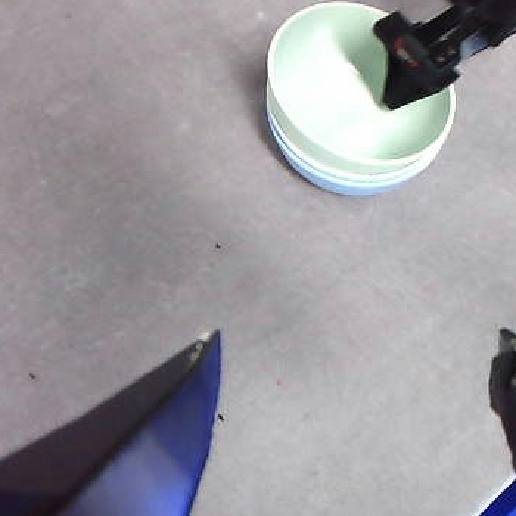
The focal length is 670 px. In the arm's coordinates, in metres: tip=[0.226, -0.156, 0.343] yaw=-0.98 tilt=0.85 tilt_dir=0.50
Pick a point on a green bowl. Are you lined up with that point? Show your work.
Green bowl: pixel (326, 64)
Going straight down, the gripper lands at: (305, 504)
Error right in the image ≈ 0.004 m
Error up in the image ≈ 0.303 m
Image right, in the arm's axes = (cos(yaw), sin(yaw)) = (cos(-0.98), sin(-0.98)) = (0.557, -0.830)
Image up, in the arm's axes = (-sin(yaw), cos(yaw)) = (0.830, 0.557)
Move = error right × image right + error up × image up = 0.004 × (0.557, -0.830) + 0.303 × (0.830, 0.557) = (0.254, 0.165) m
Goal = tip + move = (0.226, -0.156) + (0.254, 0.165) = (0.480, 0.009) m
Distance to move = √(0.254² + 0.165²) = 0.303 m
Lined up (within 0.02 m)? 0.303 ≥ 0.02, so no
